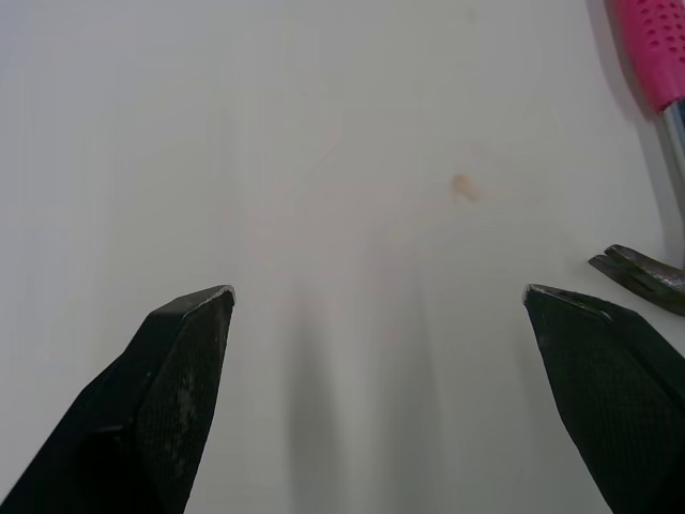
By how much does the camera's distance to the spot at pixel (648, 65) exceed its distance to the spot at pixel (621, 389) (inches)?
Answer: About 3.8 in.
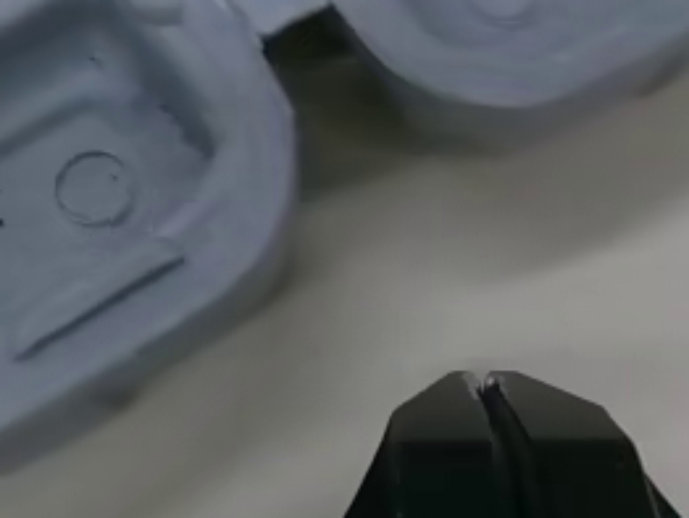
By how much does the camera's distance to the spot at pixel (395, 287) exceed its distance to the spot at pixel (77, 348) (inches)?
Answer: About 0.9 in.
